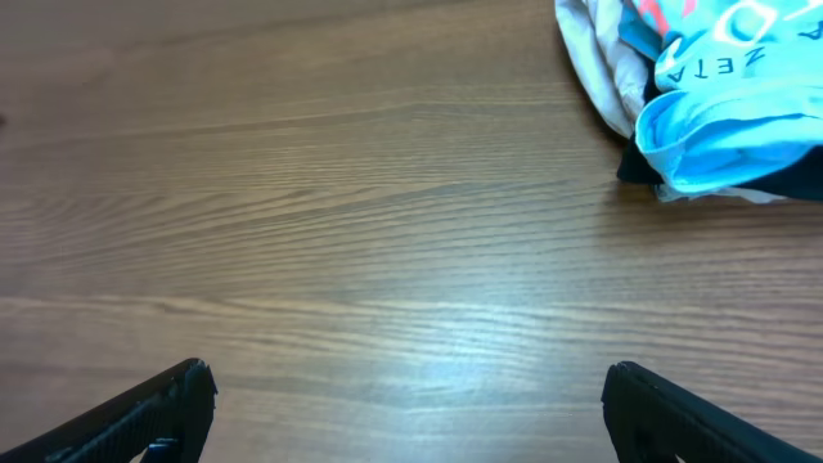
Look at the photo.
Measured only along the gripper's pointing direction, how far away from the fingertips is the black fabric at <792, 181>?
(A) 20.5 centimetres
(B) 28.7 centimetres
A

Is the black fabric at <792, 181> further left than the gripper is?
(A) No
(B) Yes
A

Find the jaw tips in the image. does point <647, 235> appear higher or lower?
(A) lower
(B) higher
B

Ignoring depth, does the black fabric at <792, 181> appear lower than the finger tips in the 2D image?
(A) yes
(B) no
B

